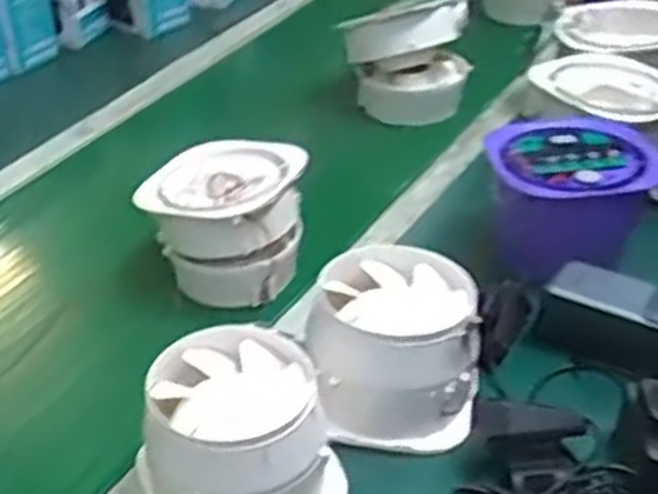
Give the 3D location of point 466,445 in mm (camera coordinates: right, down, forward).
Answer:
(97, 140, 648)

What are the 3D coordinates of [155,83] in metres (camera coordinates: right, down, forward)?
(-0.224, -0.211, 1.161)

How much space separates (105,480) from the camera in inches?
58.05

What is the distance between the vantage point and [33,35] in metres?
1.244

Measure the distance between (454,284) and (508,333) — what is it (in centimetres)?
10.6

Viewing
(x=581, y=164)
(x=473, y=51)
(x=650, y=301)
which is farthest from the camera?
(x=473, y=51)

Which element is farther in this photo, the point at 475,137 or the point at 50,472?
the point at 50,472

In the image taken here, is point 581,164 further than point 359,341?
Yes

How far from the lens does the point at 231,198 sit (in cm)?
78.5

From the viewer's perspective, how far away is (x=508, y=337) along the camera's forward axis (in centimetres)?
77.7

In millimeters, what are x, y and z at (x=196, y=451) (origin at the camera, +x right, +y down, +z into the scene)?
(-83, 129, 554)

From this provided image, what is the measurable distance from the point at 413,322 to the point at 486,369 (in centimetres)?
6.9

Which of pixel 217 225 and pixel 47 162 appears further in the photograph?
pixel 47 162

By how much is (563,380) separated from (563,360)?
0.155 ft

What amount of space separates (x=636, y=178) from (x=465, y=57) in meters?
0.401

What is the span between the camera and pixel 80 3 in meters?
1.299

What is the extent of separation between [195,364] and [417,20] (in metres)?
0.601

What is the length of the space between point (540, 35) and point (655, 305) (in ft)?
1.457

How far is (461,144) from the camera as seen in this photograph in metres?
1.066

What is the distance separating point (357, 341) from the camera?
0.638m

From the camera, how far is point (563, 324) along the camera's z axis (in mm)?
754

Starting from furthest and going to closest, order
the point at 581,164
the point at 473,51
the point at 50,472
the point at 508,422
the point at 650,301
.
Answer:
the point at 50,472, the point at 473,51, the point at 581,164, the point at 650,301, the point at 508,422

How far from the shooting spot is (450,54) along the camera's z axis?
115.5 cm
